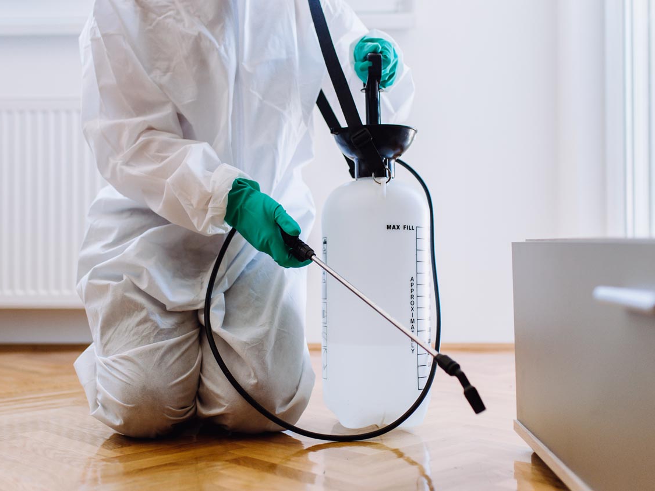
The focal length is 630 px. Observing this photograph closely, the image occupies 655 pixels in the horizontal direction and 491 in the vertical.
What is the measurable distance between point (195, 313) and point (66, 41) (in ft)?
4.39

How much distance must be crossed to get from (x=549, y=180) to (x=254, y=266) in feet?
3.98

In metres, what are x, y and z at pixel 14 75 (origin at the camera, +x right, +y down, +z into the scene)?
(-1.00, -0.55, 1.98)

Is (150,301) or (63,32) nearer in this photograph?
(150,301)

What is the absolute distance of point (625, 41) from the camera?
177 centimetres

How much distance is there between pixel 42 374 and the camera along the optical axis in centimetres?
155

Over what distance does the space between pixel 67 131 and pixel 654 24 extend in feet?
5.46

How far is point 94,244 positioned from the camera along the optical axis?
110cm

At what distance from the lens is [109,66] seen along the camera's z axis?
1014mm

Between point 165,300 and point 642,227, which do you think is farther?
point 642,227

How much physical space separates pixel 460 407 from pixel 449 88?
111 centimetres

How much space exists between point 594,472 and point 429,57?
1546 mm

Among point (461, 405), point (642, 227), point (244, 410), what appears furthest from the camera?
point (642, 227)

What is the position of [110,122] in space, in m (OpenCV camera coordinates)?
(-0.35, -0.20, 1.00)

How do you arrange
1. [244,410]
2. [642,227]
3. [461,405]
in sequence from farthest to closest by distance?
1. [642,227]
2. [461,405]
3. [244,410]

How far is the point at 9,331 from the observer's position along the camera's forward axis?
2020mm

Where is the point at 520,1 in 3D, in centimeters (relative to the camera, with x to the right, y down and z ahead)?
(59, -75, 197)

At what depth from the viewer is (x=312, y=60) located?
3.65 ft

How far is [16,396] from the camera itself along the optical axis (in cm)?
130

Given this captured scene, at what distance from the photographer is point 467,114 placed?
77.7 inches

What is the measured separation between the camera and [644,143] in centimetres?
170

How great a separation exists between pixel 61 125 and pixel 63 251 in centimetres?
39
